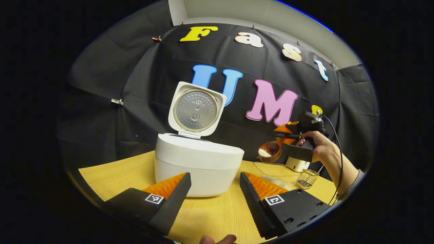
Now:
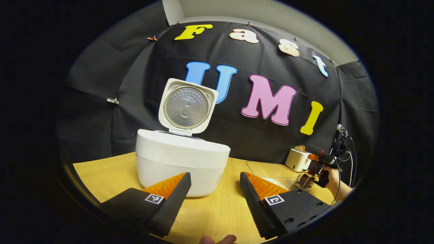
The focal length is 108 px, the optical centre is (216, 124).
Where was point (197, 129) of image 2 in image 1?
[205, 132]
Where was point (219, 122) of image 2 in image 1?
[223, 125]
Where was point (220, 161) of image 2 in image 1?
[234, 163]
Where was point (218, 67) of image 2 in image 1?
[224, 71]
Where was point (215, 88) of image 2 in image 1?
[222, 91]
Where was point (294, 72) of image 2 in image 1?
[296, 76]
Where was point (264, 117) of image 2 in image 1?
[267, 120]
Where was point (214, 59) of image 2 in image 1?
[220, 62]
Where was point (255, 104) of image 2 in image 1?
[259, 107]
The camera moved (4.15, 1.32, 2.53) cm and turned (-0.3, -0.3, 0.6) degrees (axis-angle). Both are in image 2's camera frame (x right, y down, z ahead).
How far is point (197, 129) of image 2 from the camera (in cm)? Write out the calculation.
Same point in image 1: (205, 132)
Lens distortion: small
Without the rotation = (205, 132) rotated by (0.3, 0.3, -0.6) degrees = (206, 132)
Parallax in x = 206 − 197 = 9 px, too small to triangulate
Estimated depth ≈ 52.4 cm
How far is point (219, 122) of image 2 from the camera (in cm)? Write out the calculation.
Same point in image 1: (223, 125)
Lens distortion: small
Without the rotation = (223, 125) rotated by (0.3, 0.3, -0.6) degrees = (224, 124)
Parallax in x = 224 − 219 = 5 px, too small to triangulate
Estimated depth ≈ 69.5 cm
